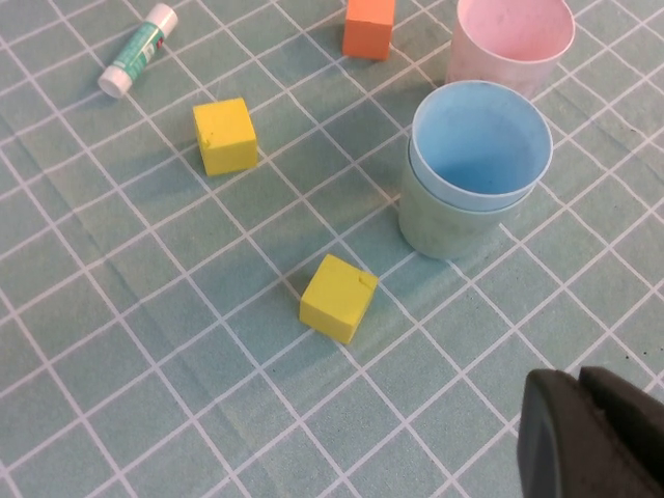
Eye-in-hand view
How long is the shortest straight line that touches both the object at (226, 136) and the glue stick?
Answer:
67 mm
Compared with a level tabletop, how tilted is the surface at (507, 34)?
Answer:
70°
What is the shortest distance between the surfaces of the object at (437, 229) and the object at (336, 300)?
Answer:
42 mm
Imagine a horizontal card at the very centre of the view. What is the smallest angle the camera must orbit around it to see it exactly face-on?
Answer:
27°
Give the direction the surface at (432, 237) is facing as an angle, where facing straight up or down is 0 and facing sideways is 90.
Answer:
83°
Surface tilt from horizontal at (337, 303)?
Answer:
3°
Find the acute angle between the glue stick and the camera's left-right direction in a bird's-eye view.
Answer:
66°
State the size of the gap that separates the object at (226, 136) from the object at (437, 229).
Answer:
101 mm
